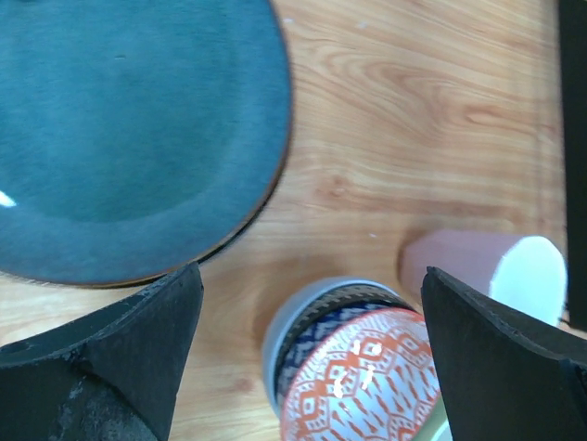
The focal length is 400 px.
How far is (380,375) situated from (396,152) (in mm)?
190

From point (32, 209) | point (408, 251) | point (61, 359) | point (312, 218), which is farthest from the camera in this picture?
point (408, 251)

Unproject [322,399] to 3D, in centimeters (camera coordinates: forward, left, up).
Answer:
(25.0, -1.8, -11.3)

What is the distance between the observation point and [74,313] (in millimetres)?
262

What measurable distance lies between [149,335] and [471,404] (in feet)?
0.27

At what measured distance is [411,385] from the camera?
0.861 ft

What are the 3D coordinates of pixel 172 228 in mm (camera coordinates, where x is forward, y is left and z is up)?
(233, 68, -5)

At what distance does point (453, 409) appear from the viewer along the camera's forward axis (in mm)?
111

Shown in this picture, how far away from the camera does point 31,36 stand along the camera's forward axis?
206mm

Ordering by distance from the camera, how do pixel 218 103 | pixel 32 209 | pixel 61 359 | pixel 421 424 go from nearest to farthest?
pixel 61 359
pixel 32 209
pixel 218 103
pixel 421 424

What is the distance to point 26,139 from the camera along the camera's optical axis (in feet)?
0.69

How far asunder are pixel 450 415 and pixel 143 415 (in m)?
0.08

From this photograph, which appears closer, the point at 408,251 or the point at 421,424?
the point at 421,424

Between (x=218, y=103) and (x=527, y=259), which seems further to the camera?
(x=527, y=259)

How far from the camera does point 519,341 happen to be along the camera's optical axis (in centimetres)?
7.8

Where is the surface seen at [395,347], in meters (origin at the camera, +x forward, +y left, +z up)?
(0.249, -0.064, -0.080)

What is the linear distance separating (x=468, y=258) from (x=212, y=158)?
0.19 metres

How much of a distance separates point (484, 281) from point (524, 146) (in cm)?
23.0

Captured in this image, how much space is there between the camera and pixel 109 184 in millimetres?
226

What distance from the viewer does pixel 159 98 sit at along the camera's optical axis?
0.23 metres

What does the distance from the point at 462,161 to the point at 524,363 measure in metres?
0.34

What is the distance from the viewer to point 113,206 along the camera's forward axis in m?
0.23

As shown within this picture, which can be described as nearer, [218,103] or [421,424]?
[218,103]
